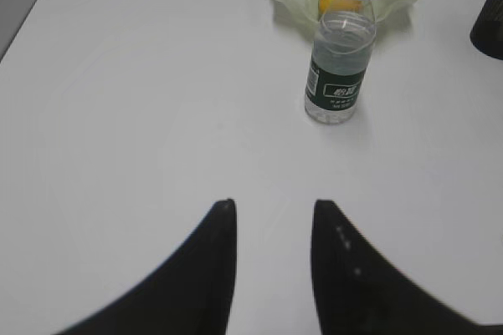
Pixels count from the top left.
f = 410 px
With the gripper as reference, the bottle at (345, 36) sits to the right.
In the wrist view, the vertical jog that puts the tool tip in line with the bottle at (345, 36) is 0.5 inches up.
The forward distance from the fingertips along the gripper's axis to the bottle at (345, 36) is 10.8 inches.
